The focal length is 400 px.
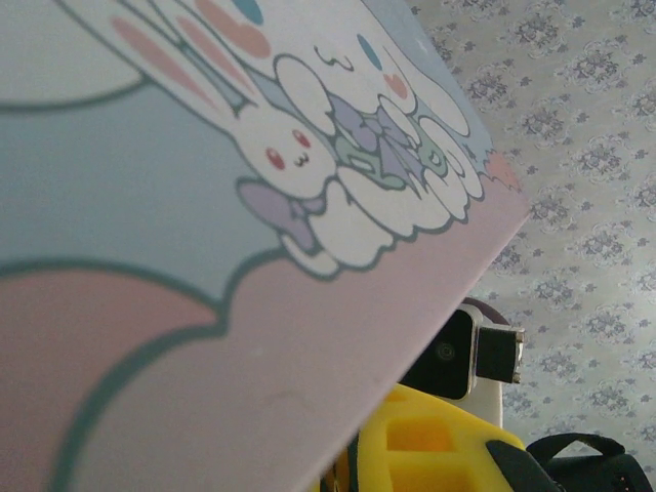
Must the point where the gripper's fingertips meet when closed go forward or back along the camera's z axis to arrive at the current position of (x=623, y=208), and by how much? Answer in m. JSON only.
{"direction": "forward", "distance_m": 0.517}

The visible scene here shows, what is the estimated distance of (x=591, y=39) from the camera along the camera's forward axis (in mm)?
560

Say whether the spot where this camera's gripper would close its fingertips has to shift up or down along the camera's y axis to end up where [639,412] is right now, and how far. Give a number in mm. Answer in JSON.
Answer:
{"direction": "down", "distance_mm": 255}

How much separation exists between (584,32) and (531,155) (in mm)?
176

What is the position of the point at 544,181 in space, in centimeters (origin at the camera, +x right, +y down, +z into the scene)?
(34.0, -9.9, 61.9)

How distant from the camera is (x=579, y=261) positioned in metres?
0.642

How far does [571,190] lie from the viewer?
616 millimetres

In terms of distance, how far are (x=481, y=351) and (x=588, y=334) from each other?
0.651 m

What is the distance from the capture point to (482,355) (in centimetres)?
15.6

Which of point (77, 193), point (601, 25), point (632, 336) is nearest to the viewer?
point (77, 193)

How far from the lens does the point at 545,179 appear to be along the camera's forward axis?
61.9 centimetres

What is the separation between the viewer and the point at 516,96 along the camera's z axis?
595 millimetres

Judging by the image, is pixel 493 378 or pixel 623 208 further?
pixel 623 208

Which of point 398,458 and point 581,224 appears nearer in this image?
point 398,458

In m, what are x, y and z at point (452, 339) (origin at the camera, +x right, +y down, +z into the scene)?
(0.049, 0.036, 0.154)

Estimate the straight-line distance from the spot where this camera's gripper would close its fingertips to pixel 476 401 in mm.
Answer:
100

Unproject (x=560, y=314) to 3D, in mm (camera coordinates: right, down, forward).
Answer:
(394, 114, 671)

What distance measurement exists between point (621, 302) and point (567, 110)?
1.065 ft

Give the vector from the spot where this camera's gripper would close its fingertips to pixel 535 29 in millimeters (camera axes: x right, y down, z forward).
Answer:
(298, -344, 475)

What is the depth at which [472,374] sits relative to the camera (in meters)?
0.154

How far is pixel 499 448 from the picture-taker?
6.0 centimetres

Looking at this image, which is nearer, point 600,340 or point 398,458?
point 398,458

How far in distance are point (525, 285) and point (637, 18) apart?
0.405 meters

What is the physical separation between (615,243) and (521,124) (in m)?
0.241

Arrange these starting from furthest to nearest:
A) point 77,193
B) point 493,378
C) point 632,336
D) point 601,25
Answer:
point 632,336 → point 601,25 → point 493,378 → point 77,193

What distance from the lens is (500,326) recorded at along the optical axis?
15.9cm
